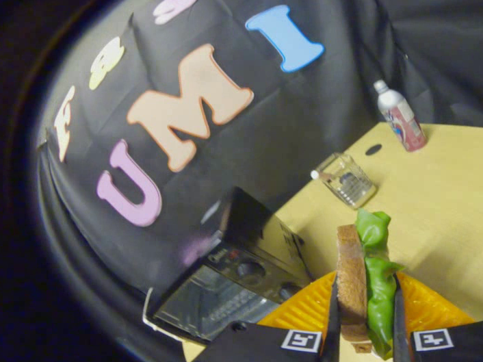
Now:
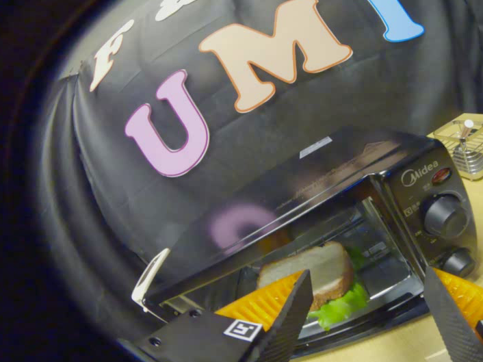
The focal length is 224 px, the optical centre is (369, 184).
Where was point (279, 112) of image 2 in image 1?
[205, 163]
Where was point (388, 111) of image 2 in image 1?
[298, 140]
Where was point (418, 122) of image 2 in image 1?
[331, 142]
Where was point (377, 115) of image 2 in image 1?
[289, 146]
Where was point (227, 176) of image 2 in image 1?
[183, 222]
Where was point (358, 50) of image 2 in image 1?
[258, 89]
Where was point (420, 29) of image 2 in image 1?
[319, 48]
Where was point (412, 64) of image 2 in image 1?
[316, 87]
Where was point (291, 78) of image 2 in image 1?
[205, 133]
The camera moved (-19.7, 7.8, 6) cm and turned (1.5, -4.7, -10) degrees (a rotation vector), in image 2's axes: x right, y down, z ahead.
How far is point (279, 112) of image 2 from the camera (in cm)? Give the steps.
In image 1: (205, 163)
Lens distortion: too large to triangulate
Depth ≈ 53.7 cm
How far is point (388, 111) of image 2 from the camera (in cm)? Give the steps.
In image 1: (298, 140)
Lens distortion: too large to triangulate
Depth ≈ 64.1 cm
